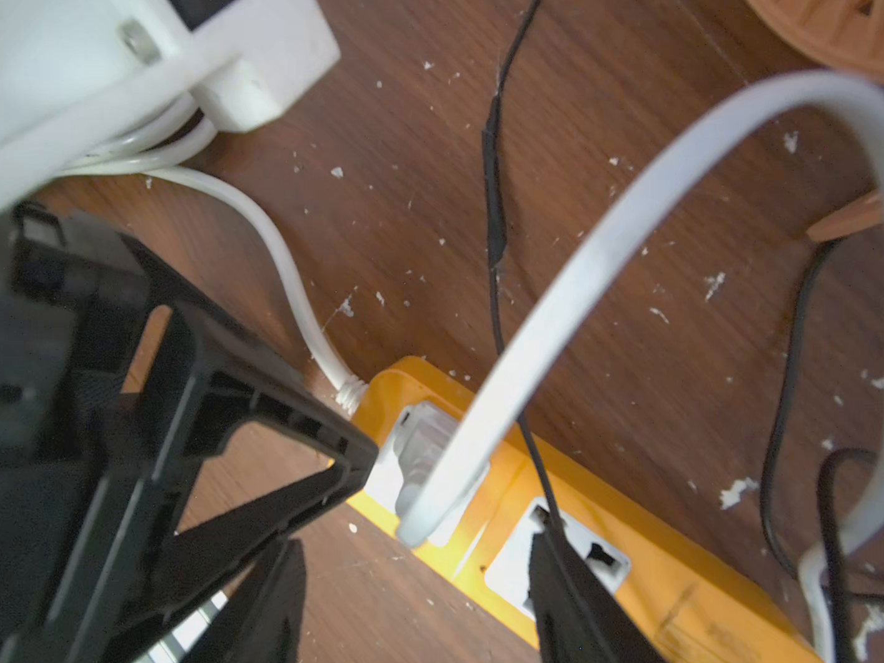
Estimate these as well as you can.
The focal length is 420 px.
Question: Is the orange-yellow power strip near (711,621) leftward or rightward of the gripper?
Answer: right

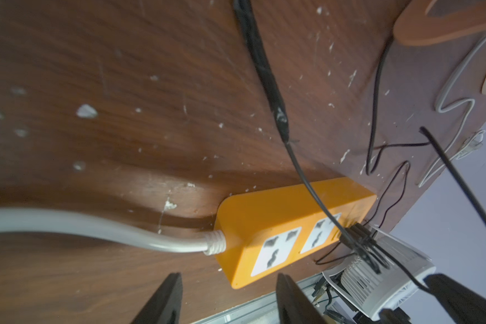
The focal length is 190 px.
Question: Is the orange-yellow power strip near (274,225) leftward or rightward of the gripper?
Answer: right

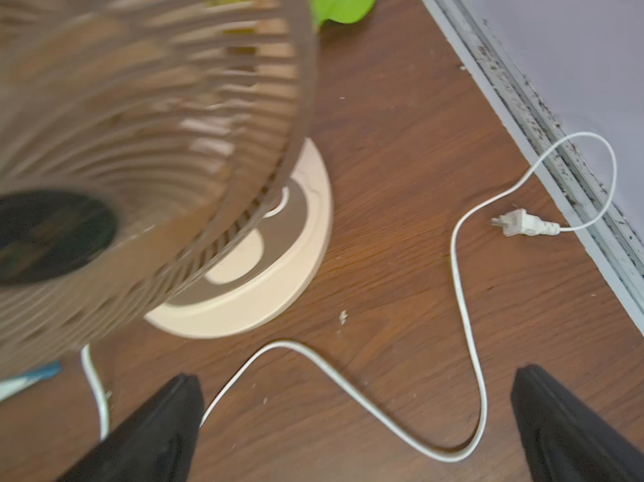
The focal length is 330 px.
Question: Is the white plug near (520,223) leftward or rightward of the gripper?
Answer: right

